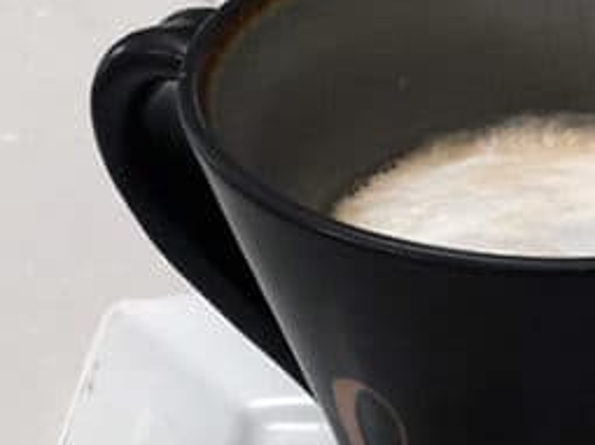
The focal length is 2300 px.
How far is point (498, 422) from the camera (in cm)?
30.4
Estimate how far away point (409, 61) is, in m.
0.348
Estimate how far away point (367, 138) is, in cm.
35.0
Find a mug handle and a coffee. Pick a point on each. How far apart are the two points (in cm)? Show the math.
Mug handle: at (176, 175), depth ≈ 34.1 cm
Coffee: at (563, 189), depth ≈ 35.1 cm
Difference in the image plane ≈ 5.8 cm
Depth difference = 35.1 − 34.1 = 1.0 cm
Straight-line distance = √(difference in the image plane² + depth difference²) = √(5.8² + 1.0²) = 5.9 cm
